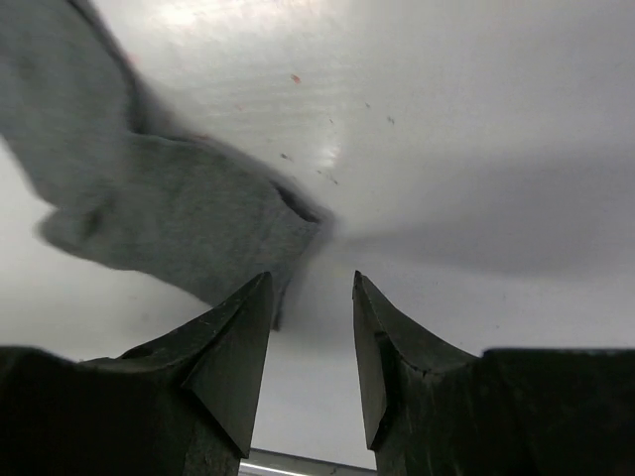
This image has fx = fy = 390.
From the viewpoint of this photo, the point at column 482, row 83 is 0.14 metres away.
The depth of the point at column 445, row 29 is 0.13 metres.
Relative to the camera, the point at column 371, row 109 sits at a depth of 0.15 metres.
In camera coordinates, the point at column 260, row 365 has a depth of 0.13 metres.
